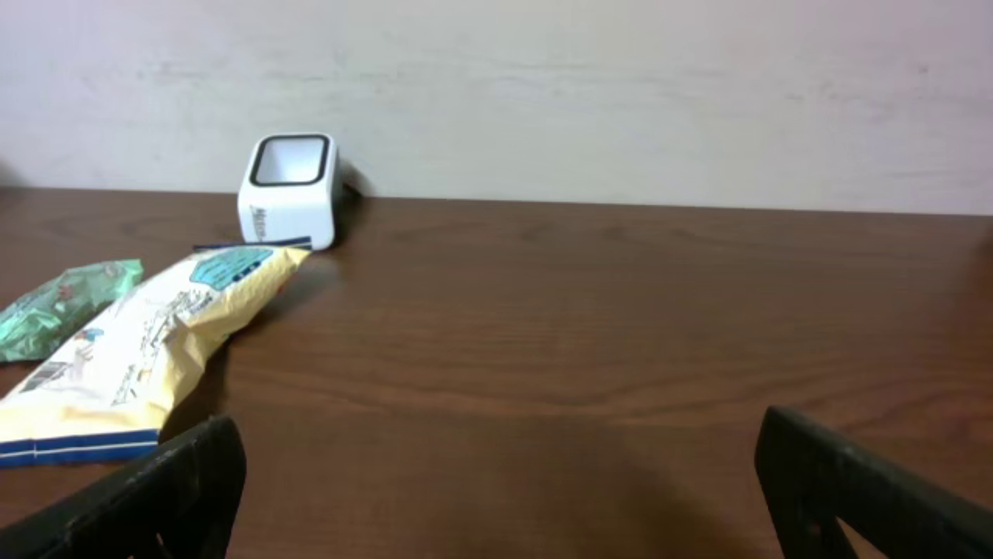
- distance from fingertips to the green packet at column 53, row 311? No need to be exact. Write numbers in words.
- forty-two centimetres
